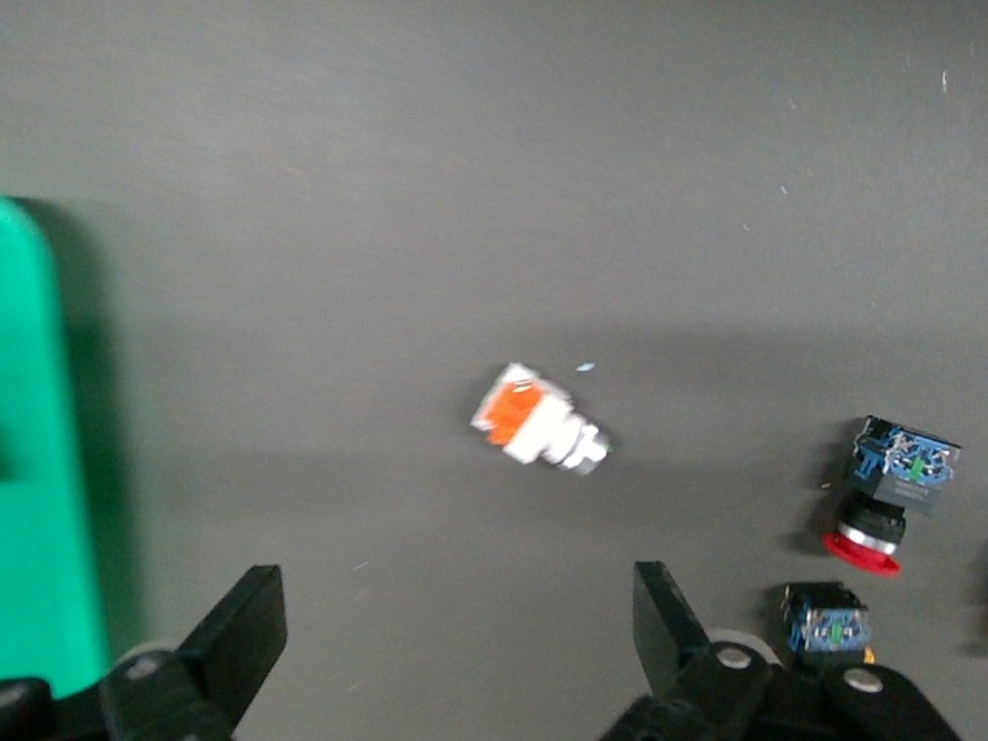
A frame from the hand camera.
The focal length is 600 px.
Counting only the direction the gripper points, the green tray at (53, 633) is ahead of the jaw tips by 19.2 centimeters.
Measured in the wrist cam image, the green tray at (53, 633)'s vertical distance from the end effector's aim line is 11.3 centimeters down.
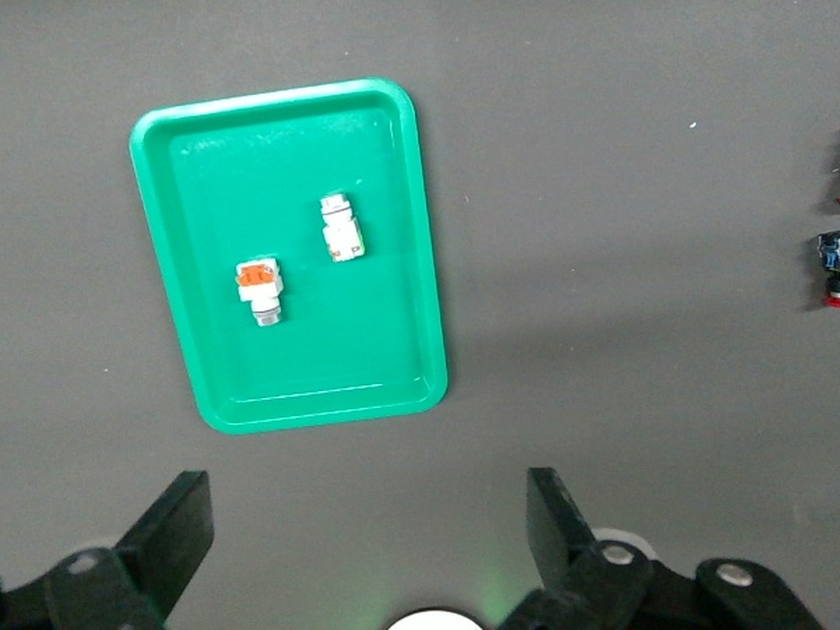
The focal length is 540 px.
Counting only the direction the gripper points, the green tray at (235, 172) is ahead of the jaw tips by 37.7 centimeters.
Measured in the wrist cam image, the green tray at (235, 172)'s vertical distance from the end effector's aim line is 15.5 centimeters up.
